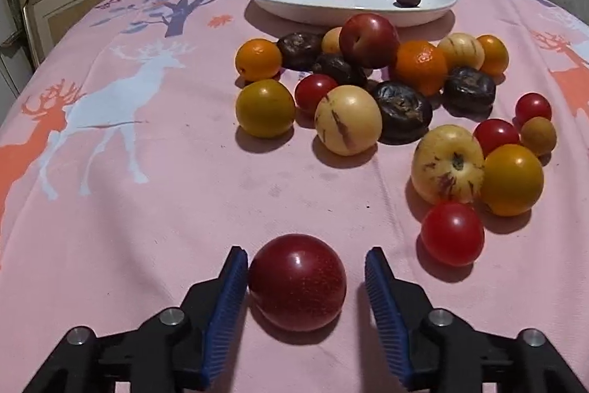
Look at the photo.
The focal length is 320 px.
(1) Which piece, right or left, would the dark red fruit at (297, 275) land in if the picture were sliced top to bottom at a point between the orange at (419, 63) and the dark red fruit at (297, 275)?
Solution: Left.
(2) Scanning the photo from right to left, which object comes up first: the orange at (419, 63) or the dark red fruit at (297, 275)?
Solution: The orange.
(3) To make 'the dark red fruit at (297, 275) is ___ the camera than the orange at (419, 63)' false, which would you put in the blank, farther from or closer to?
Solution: Farther from.
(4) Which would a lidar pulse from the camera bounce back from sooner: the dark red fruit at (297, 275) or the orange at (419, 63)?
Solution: The dark red fruit.
